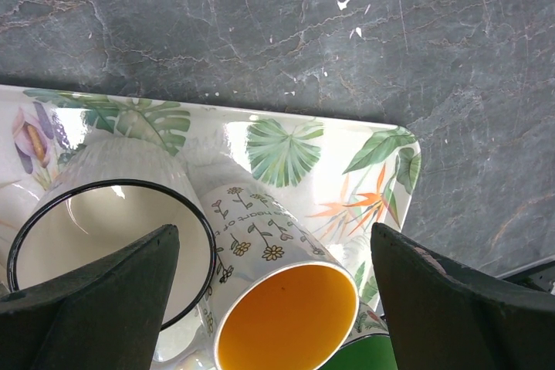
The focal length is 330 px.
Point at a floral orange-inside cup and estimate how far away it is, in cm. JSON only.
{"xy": [279, 303], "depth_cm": 24.3}
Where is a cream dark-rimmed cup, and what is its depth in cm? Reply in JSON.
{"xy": [61, 235], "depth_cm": 20.0}
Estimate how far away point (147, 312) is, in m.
0.112
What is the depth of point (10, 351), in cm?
5.6
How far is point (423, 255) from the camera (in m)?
0.101
